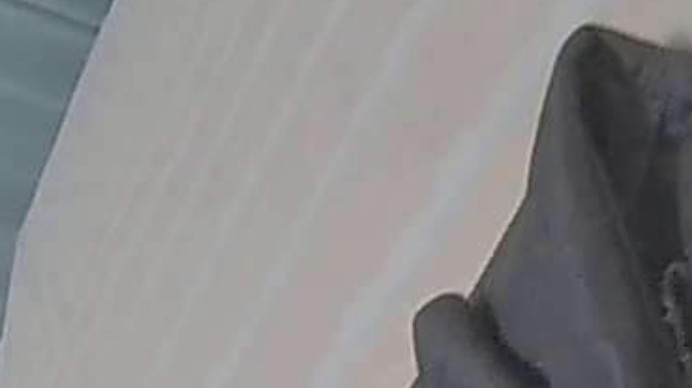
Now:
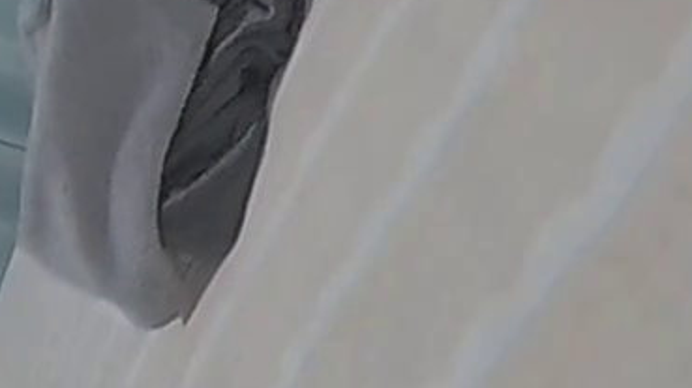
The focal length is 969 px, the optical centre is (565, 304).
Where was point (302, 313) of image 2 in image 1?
out of view
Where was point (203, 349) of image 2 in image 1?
out of view
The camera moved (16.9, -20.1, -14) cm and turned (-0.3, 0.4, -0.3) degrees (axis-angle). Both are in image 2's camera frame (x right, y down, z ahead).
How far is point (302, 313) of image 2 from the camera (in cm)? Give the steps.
In image 1: out of view, so can't triangulate
Depth ≈ 31.3 cm
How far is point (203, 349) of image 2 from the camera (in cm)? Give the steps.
In image 1: out of view, so can't triangulate
Depth ≈ 39.5 cm
